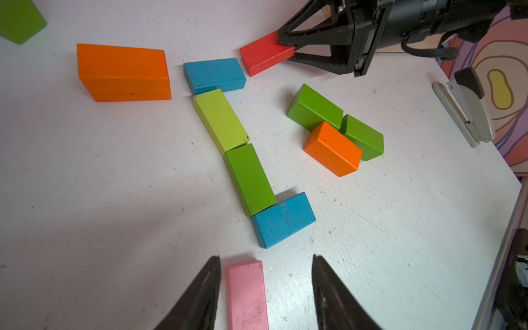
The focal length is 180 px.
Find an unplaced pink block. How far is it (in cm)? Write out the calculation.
Position in the image: (247, 294)
Endpoints: (226, 296), (265, 294)
Size in pixels = √((265 − 226)² + (296 − 294)²) = 39 px
Real size ≈ 3.0 cm
Distance from the camera = focal length × real size ÷ size in pixels = 180 × 3.0 ÷ 39 = 13.8 cm
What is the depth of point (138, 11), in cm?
20.1
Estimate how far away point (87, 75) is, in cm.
13.5
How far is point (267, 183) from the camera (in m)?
0.18
